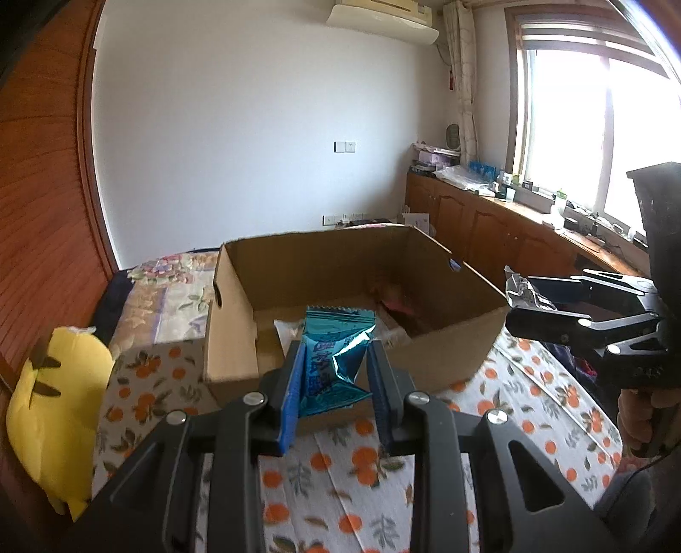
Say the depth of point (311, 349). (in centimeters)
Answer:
12
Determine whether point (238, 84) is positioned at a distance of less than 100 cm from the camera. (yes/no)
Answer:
no
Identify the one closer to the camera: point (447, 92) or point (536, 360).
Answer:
point (536, 360)
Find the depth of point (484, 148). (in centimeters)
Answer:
164
